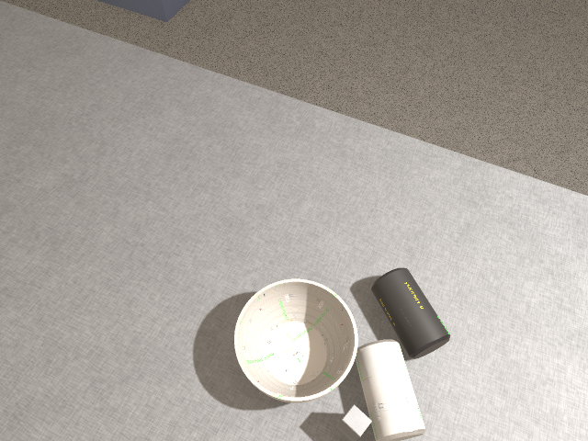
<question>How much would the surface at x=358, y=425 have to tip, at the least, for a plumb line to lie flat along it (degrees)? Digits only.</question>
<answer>89</answer>
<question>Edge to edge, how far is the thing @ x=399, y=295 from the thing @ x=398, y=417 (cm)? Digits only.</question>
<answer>0.8</answer>
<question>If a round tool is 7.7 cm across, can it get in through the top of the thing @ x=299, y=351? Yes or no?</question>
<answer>Yes</answer>
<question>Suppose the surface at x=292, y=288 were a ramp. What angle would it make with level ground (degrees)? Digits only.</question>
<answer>82</answer>
